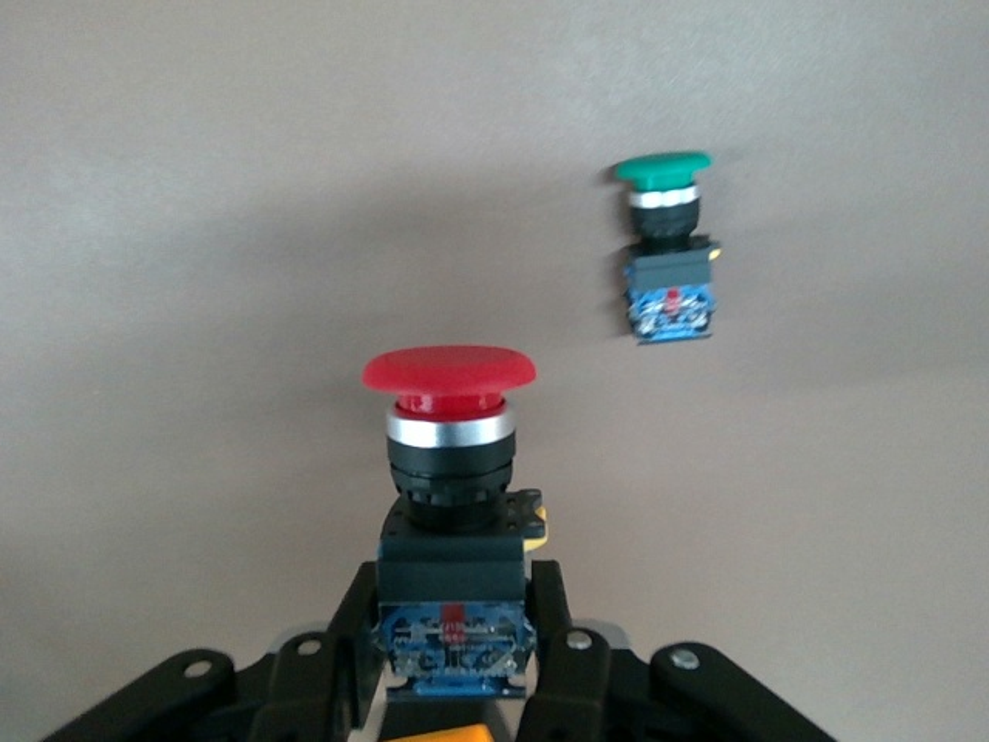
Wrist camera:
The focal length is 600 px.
1. How long do you think the red cap @ column 441, row 382 is?
(A) 6.1 cm
(B) 2.4 cm
(C) 3.8 cm
(C)
